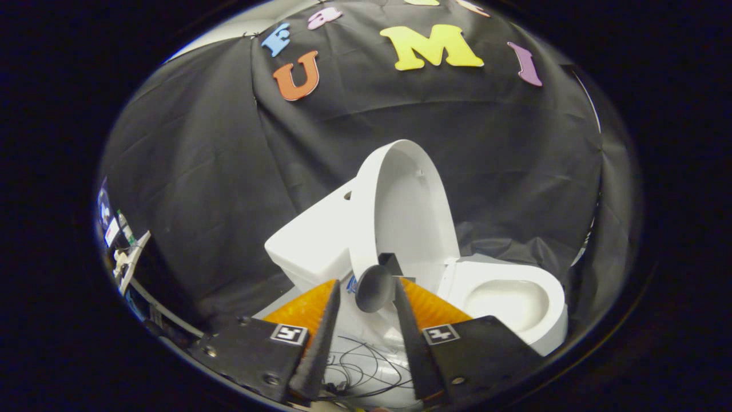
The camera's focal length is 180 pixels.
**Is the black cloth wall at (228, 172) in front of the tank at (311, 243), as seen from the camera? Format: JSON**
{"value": false}

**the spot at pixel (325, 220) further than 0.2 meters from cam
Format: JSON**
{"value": true}

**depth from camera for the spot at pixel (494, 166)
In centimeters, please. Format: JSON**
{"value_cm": 73.2}

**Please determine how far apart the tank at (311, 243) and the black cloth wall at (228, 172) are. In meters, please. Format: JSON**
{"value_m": 0.980}

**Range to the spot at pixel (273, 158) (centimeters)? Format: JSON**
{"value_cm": 100.8}

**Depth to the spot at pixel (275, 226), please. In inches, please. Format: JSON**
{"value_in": 42.9}

